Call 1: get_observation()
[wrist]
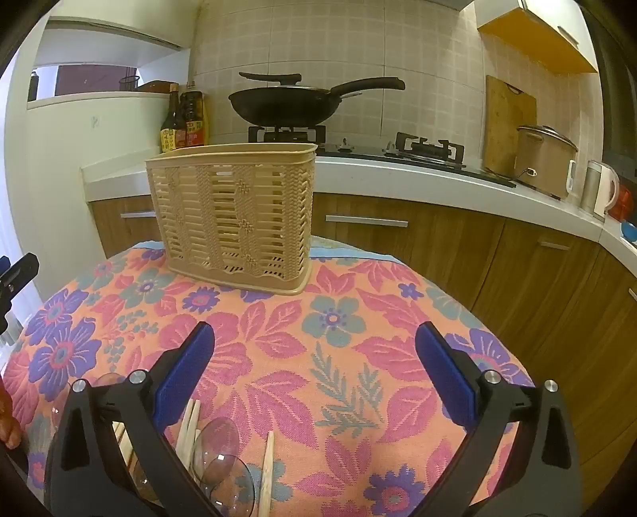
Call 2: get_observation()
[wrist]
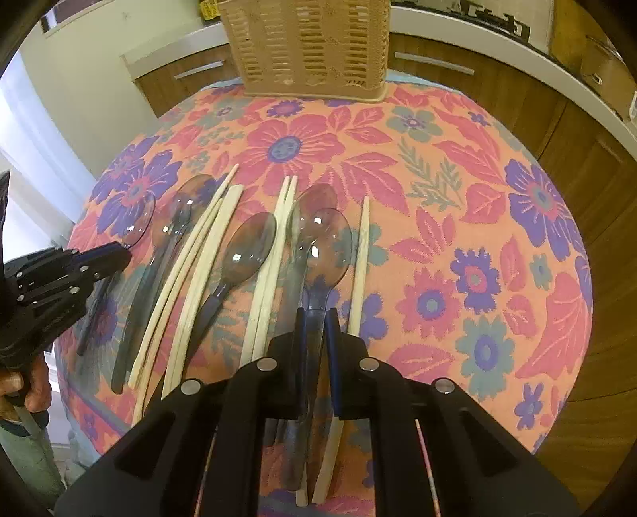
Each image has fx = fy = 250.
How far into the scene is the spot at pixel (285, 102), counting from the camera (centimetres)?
24.3
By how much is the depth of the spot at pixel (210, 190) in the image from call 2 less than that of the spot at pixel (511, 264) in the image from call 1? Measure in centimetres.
24.7
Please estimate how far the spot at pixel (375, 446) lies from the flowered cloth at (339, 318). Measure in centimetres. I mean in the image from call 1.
12.5
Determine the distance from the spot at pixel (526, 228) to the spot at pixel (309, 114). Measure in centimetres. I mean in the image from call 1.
57.8
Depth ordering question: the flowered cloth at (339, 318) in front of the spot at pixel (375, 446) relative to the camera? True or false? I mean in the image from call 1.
false
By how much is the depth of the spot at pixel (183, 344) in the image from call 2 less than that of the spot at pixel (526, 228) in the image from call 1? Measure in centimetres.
25.8
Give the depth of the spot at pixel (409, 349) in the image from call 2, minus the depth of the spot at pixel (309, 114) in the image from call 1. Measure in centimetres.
-40.9
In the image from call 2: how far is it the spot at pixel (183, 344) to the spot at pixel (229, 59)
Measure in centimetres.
51.7
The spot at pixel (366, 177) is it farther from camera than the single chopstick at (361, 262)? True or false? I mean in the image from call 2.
true
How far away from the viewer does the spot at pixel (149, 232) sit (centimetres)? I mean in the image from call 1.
45.9
